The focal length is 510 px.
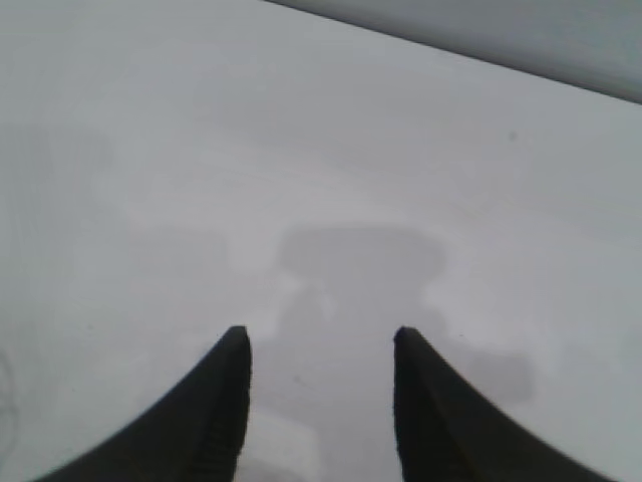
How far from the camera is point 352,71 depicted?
0.32 metres

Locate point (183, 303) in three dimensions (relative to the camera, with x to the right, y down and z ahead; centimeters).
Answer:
(-8.1, 4.2, 29.6)

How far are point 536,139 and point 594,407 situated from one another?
15.1 centimetres

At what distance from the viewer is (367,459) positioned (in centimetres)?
27.4

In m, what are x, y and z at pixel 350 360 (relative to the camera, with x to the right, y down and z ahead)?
(0.014, 0.072, 0.284)

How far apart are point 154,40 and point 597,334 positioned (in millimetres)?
315

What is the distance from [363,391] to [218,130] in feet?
0.58

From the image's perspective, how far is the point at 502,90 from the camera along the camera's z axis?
12.49 inches

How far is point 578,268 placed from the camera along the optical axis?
0.936 ft

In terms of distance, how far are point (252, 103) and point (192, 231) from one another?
8.7cm

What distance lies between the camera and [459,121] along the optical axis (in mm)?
309

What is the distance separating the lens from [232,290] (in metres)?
0.30

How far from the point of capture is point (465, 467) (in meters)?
0.07

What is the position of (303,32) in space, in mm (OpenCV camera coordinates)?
(-13, -128, 334)

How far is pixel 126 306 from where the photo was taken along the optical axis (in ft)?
0.98

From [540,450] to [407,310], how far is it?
21.3 centimetres

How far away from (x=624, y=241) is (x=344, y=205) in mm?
155

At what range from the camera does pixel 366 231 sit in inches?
11.71
